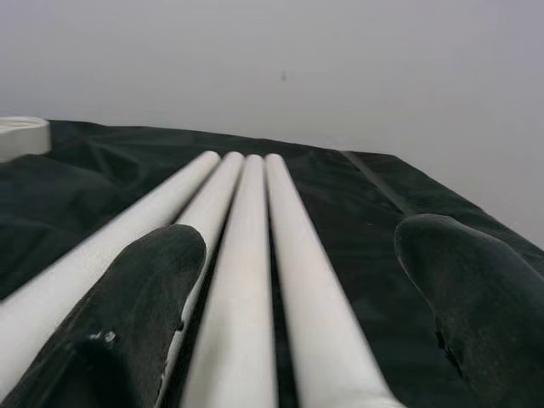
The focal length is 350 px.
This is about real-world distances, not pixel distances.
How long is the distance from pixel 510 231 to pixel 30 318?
1.357ft

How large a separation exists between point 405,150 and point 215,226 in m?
0.482

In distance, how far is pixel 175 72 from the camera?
1.745 ft

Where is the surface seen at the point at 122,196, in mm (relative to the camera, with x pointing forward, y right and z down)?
(314, -135, -2)

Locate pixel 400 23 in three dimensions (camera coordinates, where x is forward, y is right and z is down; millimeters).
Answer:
(536, 207, -276)

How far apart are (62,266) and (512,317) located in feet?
0.645

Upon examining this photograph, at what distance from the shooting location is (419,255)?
8.9 centimetres

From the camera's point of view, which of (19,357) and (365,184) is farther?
(365,184)

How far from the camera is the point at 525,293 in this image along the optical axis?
0.061 metres

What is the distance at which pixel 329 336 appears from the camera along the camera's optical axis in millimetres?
147

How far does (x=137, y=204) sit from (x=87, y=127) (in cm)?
32.0

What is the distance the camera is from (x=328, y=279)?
18.7cm

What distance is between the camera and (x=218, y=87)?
1.799ft

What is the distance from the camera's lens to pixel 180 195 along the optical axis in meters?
0.305

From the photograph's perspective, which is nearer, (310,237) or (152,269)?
(152,269)

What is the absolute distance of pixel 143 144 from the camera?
46.7 cm

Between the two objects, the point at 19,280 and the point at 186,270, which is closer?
the point at 186,270

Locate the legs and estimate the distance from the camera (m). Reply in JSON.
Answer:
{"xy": [247, 256], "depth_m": 0.208}
